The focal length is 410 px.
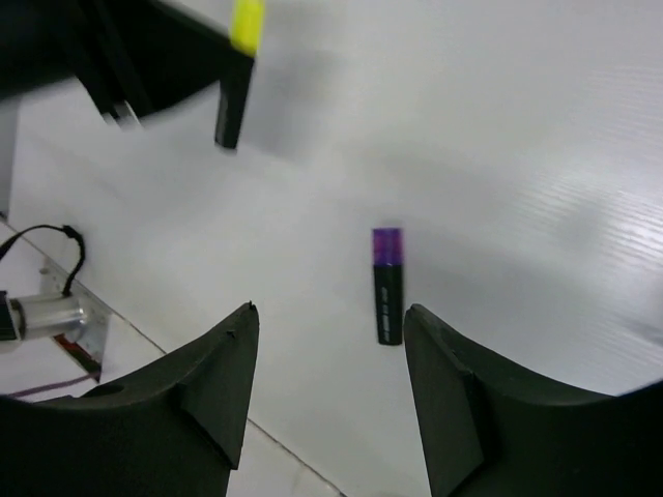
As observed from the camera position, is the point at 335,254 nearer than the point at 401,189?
No

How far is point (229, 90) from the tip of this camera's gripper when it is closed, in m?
0.20

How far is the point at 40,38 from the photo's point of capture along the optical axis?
0.20 meters

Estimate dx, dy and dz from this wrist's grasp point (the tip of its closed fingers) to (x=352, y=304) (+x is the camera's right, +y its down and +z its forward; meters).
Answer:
(0.016, 0.028, 0.244)

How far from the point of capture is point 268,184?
1.429 feet

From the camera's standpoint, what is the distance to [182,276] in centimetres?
51.6

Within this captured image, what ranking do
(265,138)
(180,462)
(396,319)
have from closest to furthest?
(180,462)
(396,319)
(265,138)

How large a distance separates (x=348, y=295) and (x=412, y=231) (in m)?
0.09

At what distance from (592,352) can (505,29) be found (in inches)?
9.90

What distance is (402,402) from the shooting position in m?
0.37

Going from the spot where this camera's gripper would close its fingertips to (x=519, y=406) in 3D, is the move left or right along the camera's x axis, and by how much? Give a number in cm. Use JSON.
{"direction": "right", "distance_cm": 2.9}

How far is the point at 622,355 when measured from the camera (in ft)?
0.94

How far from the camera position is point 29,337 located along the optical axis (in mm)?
581

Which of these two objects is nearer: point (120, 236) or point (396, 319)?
point (396, 319)

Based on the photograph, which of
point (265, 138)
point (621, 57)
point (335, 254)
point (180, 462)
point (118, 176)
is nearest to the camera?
point (180, 462)

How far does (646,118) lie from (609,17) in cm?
7.5

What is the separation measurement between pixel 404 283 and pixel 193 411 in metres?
0.30

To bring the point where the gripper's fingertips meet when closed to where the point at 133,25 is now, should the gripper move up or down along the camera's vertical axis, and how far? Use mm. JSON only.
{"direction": "up", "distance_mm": 146}

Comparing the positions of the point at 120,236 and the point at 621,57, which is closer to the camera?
the point at 621,57

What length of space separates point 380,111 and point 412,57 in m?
0.05

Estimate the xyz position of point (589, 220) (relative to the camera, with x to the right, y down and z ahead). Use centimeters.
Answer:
(18.0, -2.4, 29.0)

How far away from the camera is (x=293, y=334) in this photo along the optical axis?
43.2 cm

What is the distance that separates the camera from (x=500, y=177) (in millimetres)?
318

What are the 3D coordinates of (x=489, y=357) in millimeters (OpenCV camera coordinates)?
(35, 24, 94)

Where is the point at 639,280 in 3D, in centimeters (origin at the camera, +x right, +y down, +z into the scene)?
(20.7, 1.8, 27.7)

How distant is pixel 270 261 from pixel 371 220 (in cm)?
12.8

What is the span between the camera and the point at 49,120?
0.66m
